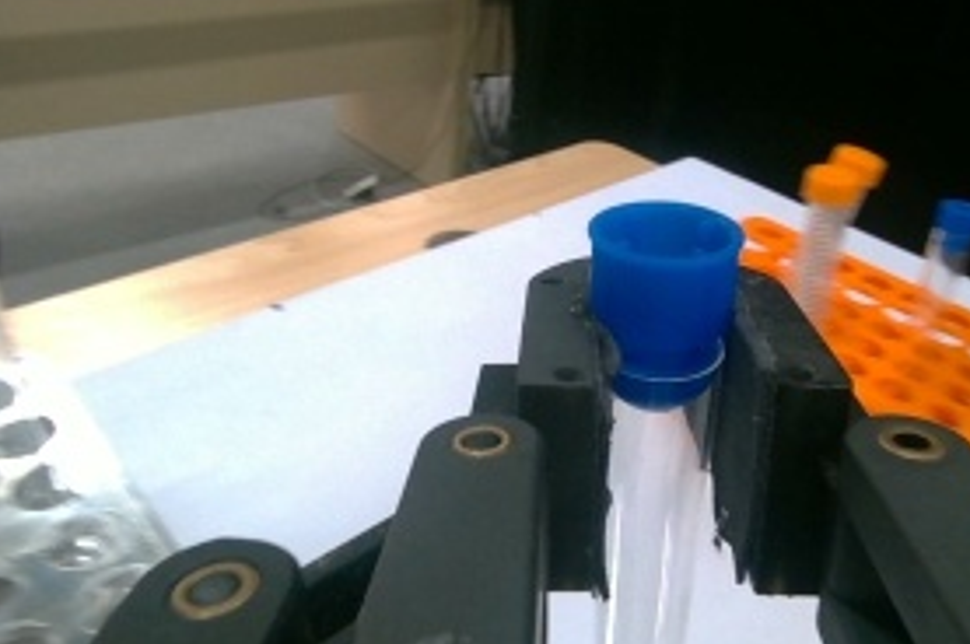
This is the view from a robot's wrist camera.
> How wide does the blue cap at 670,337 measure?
0.7in
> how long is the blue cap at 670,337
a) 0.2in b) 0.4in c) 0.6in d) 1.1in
d
